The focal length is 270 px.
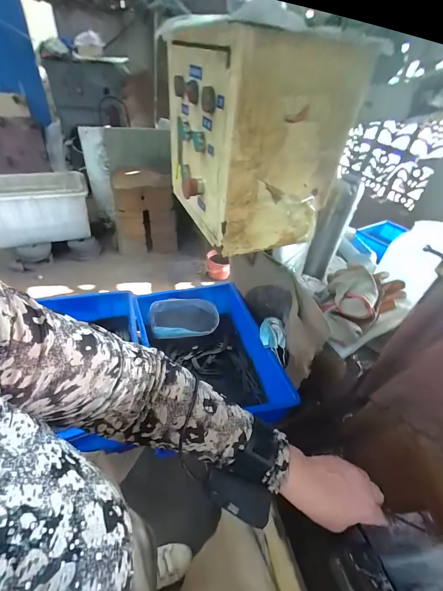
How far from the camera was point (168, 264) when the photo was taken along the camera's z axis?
7.085 ft

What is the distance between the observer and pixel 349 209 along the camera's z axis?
550mm

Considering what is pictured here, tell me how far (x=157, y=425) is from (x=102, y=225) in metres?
2.531

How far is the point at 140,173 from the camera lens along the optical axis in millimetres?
2165

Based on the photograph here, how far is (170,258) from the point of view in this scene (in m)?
2.169

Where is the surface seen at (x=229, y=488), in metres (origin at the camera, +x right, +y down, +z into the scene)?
(0.008, 0.199, 0.283)

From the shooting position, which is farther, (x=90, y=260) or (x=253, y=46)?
(x=90, y=260)

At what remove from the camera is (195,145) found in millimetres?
465

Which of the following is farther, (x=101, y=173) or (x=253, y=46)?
(x=101, y=173)

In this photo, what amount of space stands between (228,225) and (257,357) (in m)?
0.436

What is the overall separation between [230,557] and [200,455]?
27.9 centimetres

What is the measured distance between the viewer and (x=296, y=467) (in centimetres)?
32.6

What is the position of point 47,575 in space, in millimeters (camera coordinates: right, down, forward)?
(-86, 138, 135)

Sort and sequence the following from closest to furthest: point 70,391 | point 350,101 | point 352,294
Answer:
point 70,391 → point 350,101 → point 352,294

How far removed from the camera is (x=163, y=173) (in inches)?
81.22

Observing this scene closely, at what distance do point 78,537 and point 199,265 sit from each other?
2.071 m

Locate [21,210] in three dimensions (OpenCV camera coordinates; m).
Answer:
(-1.218, -0.515, 1.667)

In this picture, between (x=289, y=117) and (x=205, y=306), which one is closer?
(x=289, y=117)

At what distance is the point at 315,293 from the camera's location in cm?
55.3

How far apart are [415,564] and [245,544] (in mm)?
245

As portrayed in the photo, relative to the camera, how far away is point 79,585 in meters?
0.142

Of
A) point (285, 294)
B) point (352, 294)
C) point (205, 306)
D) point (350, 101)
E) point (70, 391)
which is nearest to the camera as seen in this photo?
point (70, 391)

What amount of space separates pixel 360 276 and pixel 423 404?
0.259 m
